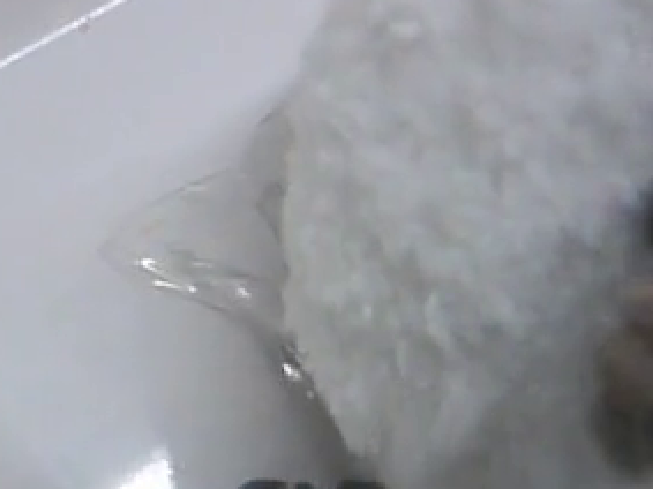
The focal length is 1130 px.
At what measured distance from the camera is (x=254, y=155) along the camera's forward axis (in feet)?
0.683

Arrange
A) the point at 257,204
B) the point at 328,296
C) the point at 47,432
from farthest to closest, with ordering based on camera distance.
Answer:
the point at 257,204, the point at 47,432, the point at 328,296

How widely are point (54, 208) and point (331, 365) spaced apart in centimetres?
6.7

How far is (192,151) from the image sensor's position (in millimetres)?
205

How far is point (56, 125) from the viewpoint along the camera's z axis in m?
0.198

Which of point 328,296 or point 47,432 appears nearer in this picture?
point 328,296

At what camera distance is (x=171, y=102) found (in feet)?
0.680

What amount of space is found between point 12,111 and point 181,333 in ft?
0.158

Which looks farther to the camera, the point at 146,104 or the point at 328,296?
the point at 146,104

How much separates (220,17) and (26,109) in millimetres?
42

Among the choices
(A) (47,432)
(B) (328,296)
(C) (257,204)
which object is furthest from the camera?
(C) (257,204)

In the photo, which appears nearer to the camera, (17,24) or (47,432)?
(47,432)

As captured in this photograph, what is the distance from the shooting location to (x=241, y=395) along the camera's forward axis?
188 millimetres

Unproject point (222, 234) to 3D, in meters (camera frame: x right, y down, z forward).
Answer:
(-0.018, -0.002, 0.199)

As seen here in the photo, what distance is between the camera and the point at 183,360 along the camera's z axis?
0.187m

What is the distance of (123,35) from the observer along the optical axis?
0.210 m

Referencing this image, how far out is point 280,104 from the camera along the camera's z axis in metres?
0.215

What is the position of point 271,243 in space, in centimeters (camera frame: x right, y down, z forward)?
(-1.0, 0.0, 20.1)

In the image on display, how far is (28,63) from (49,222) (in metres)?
0.031

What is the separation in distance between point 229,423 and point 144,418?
14 mm

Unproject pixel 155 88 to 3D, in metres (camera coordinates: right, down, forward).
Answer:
(-0.031, -0.028, 0.208)

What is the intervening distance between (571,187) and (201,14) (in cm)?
10.8

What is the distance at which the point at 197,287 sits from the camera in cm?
19.3
